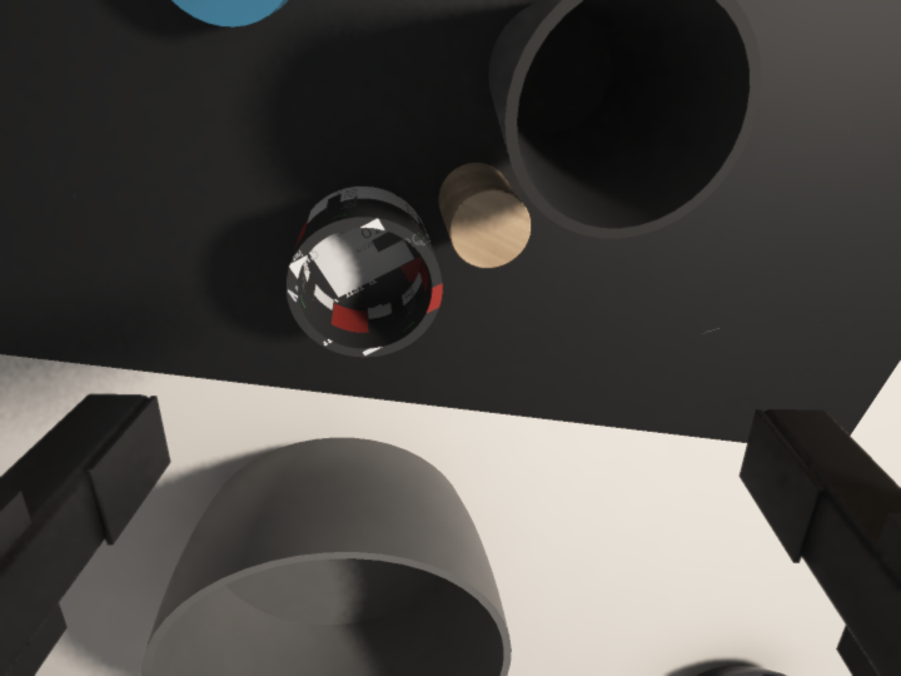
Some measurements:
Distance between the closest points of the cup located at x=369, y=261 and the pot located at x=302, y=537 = 6.1 centimetres
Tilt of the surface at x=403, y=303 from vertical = 3°
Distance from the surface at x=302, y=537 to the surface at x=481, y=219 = 13.3 centimetres
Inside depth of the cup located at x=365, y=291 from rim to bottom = 3.0 centimetres
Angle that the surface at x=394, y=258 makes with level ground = 0°
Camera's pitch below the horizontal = 59°
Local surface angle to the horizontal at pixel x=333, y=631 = 75°
